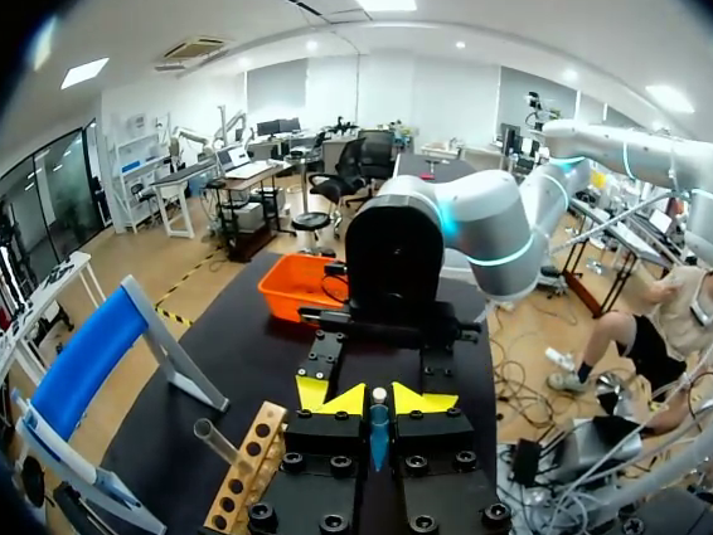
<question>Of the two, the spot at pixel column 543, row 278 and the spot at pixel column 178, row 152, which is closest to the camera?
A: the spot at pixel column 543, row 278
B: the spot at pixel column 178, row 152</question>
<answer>A: the spot at pixel column 543, row 278</answer>
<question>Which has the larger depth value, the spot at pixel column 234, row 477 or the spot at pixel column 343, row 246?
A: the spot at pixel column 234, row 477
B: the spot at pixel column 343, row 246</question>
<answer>B: the spot at pixel column 343, row 246</answer>
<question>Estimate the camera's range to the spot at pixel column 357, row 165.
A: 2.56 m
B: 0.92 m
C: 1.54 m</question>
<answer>A: 2.56 m</answer>
